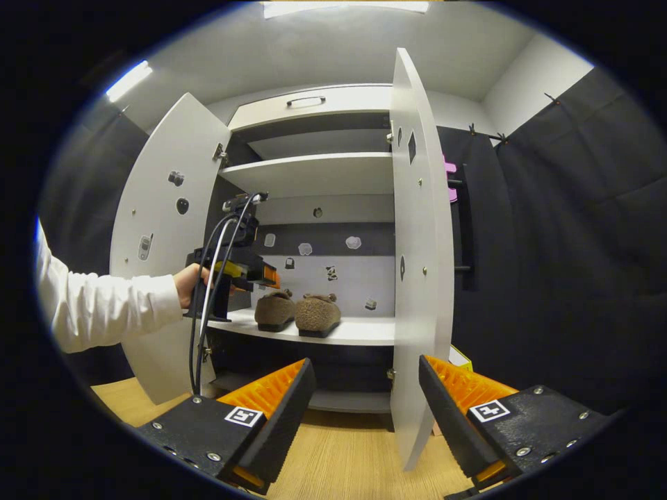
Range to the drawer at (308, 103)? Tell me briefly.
Approximately 51.1 centimetres.

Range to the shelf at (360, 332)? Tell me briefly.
Approximately 46.0 centimetres.

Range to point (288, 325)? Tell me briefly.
Approximately 52.2 centimetres.

